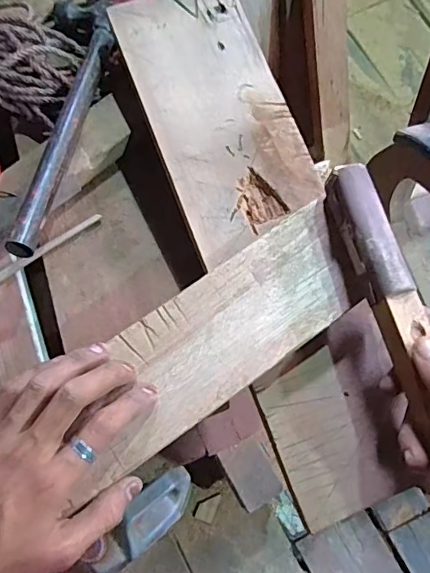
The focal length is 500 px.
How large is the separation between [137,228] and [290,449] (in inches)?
9.10

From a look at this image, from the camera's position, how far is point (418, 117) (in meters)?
0.698

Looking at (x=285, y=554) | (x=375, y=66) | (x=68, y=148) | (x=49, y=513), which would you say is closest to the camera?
(x=49, y=513)

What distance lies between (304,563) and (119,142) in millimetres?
876

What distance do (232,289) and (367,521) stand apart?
0.820 metres

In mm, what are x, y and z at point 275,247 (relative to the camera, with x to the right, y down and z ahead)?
(47, -30, 381)

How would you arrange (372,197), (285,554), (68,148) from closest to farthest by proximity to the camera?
(372,197) < (68,148) < (285,554)

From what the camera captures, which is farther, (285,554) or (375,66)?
(375,66)

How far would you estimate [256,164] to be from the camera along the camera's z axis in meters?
0.424

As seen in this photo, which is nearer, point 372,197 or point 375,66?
point 372,197

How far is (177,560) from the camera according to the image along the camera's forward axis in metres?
0.943

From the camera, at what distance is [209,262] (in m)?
0.395

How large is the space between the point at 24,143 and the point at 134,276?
0.168m

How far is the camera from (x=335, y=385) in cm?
37.1

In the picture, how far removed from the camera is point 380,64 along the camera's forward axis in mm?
1347

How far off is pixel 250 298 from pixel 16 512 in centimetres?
20.5

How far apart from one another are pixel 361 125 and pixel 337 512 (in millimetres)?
1145

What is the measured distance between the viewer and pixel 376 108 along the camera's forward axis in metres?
1.314

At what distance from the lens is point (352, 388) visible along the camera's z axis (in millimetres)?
370

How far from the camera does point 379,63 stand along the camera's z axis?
4.423 feet

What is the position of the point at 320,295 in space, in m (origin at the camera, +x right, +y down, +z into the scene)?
(0.080, 0.007, 0.370)

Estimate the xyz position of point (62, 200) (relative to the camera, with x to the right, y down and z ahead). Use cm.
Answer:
(-13.4, -7.6, 44.3)

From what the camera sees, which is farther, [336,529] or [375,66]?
[375,66]
